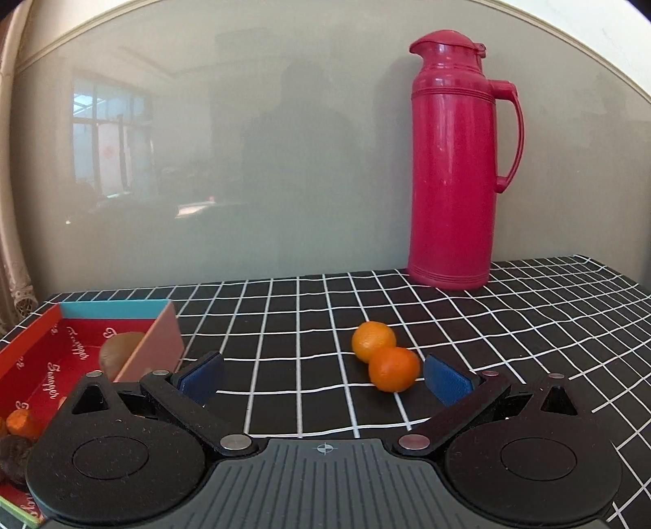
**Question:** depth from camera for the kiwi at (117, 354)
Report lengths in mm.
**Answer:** I'd estimate 202 mm.

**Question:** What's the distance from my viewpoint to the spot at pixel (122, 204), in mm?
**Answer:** About 424 mm from the camera.

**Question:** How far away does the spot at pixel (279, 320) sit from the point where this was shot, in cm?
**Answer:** That's 34.0 cm.

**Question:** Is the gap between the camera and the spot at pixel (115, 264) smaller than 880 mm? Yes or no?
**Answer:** yes

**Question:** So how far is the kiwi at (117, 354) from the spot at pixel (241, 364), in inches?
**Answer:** Best guess: 4.4 in.

